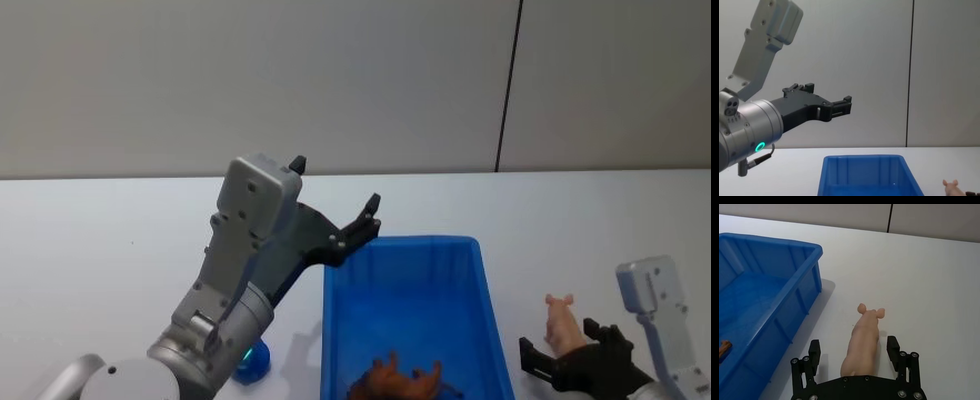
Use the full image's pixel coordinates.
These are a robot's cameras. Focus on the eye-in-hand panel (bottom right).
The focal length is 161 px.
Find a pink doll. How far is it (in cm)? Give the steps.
Location: (865, 335)
Opposite edges: (850, 339), (878, 344)
Size in pixels = sqrt((878 - 850)^2 + (344 - 339)^2) = 28 px
Real size ≈ 2.7 cm
Distance = focal length * real size / size in pixels = 161 * 2.7 / 28 = 15.5 cm
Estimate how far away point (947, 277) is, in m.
0.275
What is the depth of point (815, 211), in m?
0.422
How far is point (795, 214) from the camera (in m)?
0.441
